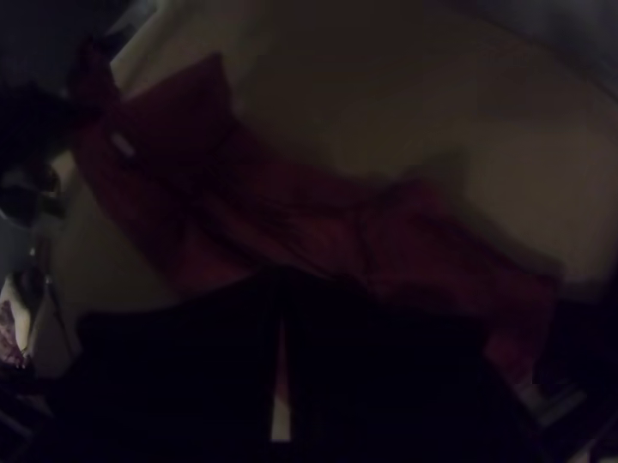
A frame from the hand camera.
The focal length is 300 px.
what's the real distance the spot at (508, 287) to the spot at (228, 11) Approximately 571 millimetres
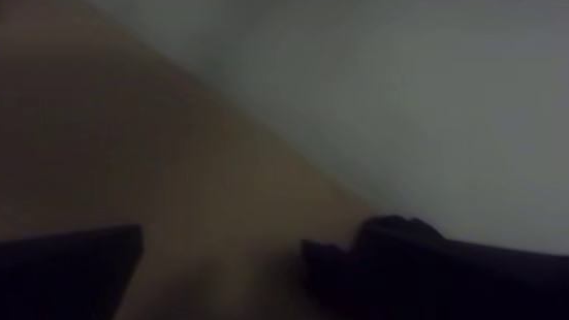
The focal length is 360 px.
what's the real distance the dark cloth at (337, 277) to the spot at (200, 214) Approximately 135 millimetres
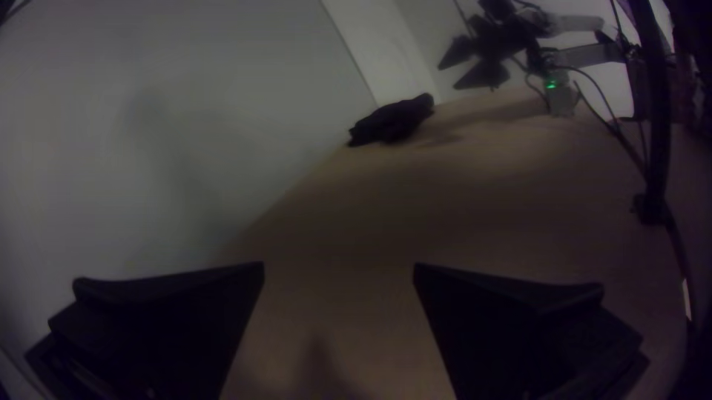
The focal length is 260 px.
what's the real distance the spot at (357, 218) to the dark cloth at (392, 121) Approximately 382 millimetres
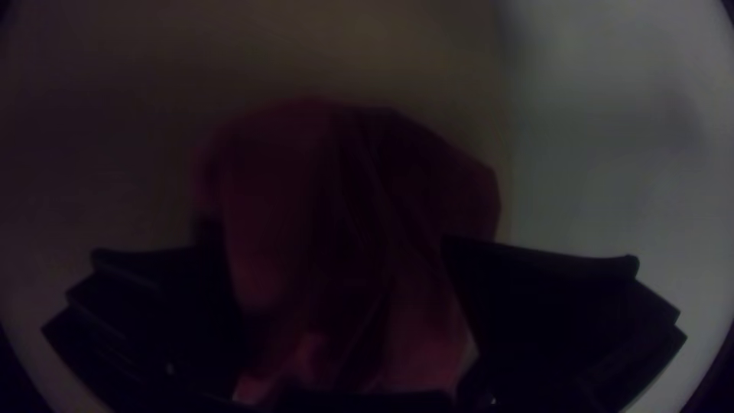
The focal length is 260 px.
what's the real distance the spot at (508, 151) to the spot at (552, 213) Approximately 236 millimetres
